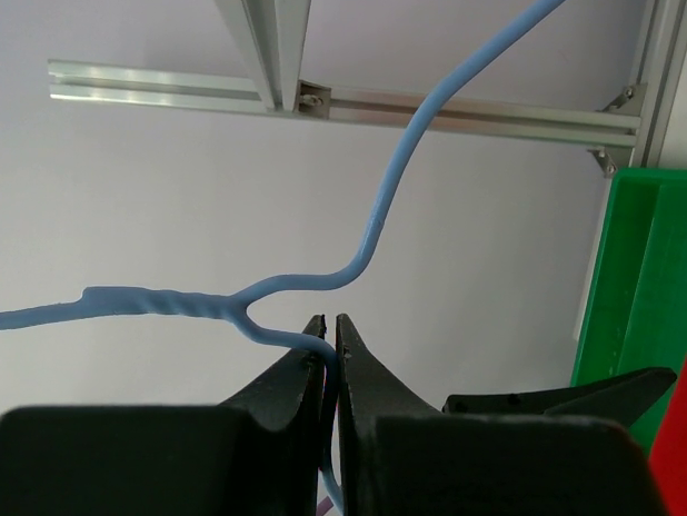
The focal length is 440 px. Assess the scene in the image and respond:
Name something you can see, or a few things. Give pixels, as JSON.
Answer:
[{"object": "blue hanger wire", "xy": [318, 279]}]

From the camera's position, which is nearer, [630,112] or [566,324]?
[630,112]

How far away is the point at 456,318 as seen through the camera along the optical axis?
0.675 meters

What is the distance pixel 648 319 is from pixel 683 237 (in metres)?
0.114

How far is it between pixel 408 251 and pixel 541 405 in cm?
39.3

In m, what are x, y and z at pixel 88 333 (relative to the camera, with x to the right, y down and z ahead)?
(-0.368, 0.108, 0.620)

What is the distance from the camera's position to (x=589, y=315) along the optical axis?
0.588m

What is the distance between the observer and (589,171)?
0.619 metres

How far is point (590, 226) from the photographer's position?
637 mm

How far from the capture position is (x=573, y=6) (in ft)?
1.951

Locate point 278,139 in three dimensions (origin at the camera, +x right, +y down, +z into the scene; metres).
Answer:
(-0.086, -0.156, 0.574)

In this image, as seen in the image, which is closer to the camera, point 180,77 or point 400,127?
point 180,77

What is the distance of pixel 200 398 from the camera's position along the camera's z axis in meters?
0.667

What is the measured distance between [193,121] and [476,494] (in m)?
0.597

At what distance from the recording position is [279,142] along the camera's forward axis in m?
0.576

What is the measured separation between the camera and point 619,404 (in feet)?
0.772

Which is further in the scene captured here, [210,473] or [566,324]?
[566,324]

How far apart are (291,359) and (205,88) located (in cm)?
44.6
